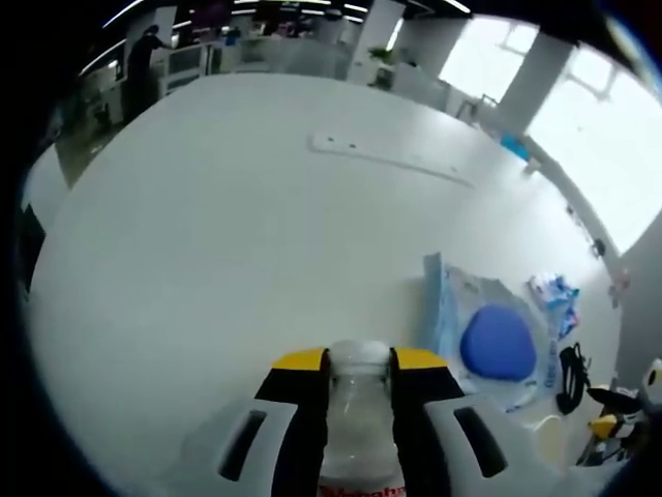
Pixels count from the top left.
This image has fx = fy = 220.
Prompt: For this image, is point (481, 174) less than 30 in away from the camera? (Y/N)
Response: Y

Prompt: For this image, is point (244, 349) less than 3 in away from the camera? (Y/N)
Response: N

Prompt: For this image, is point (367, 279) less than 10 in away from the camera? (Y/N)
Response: Y

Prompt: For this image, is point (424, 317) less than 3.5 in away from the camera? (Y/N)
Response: N

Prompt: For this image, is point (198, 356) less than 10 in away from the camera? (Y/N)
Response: Y

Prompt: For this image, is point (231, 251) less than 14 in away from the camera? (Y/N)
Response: Y

